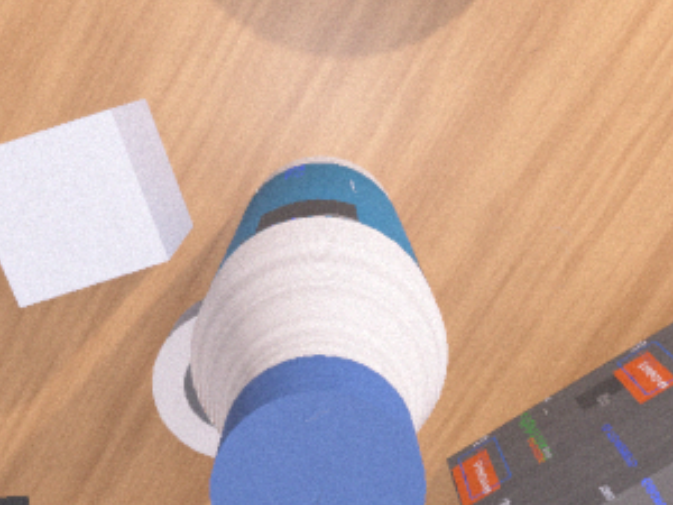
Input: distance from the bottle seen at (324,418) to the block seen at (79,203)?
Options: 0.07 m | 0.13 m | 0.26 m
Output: 0.13 m
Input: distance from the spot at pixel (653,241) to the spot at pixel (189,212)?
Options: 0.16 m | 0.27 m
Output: 0.16 m
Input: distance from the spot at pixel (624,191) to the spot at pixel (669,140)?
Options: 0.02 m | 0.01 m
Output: 0.02 m
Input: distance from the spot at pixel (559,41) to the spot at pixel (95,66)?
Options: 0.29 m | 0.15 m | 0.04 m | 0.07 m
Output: 0.15 m
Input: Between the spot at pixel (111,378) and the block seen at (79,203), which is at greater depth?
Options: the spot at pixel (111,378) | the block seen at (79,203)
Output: the spot at pixel (111,378)
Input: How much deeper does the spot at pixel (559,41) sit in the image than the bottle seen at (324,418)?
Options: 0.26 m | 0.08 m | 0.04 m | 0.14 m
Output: 0.14 m
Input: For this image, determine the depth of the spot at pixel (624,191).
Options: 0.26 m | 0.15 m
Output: 0.26 m
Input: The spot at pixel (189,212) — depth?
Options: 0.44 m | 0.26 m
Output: 0.26 m
